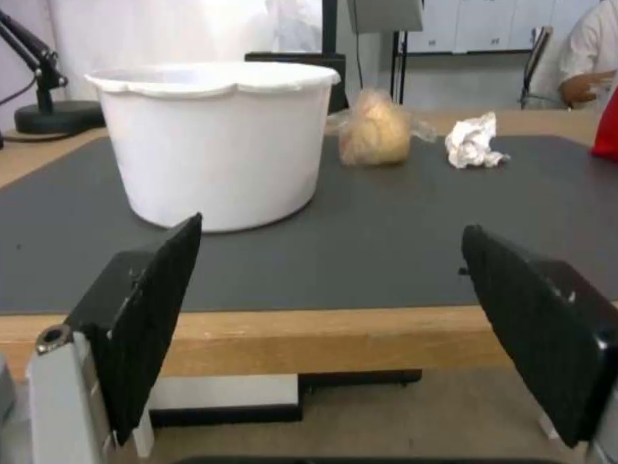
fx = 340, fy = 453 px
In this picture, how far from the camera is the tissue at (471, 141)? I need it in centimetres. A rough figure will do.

Approx. 45 centimetres.

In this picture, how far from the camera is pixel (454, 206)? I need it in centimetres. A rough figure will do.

Approx. 35 centimetres.

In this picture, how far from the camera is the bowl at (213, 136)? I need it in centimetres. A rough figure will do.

Approx. 25 centimetres.

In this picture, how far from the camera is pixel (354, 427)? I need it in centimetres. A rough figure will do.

Approx. 112 centimetres.

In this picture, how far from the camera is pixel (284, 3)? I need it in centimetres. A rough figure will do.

Approx. 68 centimetres.

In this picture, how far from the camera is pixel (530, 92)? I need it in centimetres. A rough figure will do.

Approx. 215 centimetres.

